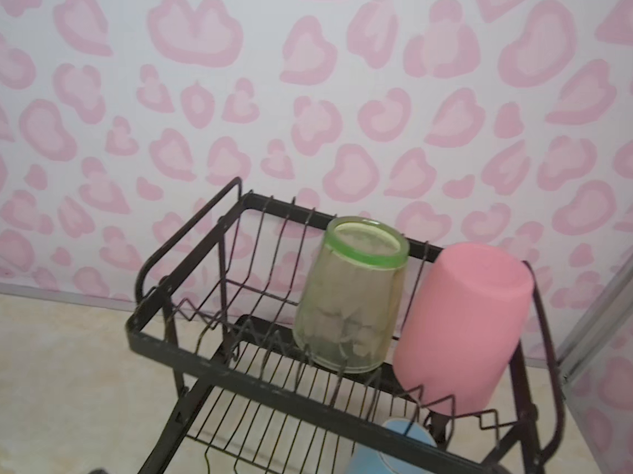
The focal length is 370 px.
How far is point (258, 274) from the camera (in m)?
0.58
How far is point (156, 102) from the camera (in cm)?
44.4
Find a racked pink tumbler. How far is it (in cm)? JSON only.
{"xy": [471, 302], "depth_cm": 23.4}
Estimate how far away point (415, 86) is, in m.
0.41
